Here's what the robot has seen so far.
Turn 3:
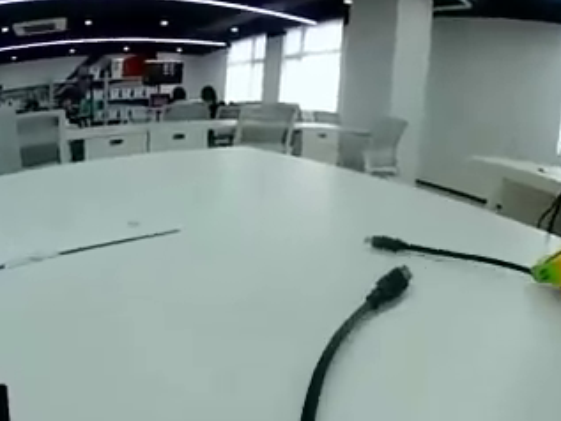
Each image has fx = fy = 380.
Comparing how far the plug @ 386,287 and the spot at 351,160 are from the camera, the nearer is the plug @ 386,287.
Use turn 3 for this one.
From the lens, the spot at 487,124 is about 13.8 ft away.
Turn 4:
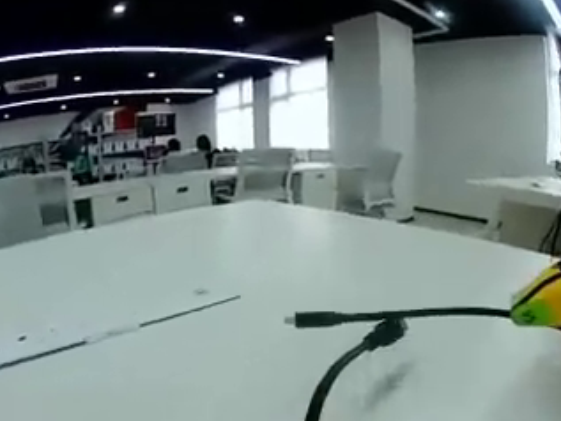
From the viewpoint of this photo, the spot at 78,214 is 6.5 ft away.
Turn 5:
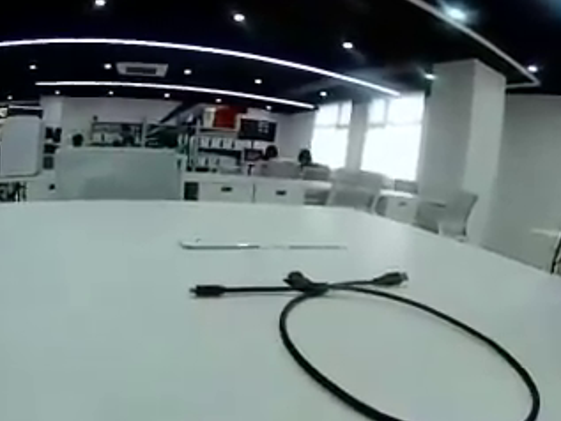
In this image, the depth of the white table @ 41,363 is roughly 0.7 ft.
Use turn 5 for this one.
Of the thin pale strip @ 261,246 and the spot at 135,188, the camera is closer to the thin pale strip @ 261,246.
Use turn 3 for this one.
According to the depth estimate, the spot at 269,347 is 0.6 ft from the camera.
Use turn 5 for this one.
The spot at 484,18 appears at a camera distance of 9.8 ft.
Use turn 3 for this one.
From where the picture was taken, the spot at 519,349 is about 0.6 ft away.
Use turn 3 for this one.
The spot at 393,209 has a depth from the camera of 1.5 ft.
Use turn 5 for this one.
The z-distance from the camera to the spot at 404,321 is 1.1 ft.
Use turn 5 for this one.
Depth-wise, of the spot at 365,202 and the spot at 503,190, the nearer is the spot at 365,202.
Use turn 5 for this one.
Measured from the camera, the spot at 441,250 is 2.4 ft away.
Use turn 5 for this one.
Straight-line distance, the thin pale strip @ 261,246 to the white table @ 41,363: 1.4 ft.
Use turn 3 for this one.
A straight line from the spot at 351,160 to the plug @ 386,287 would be 10.4 ft long.
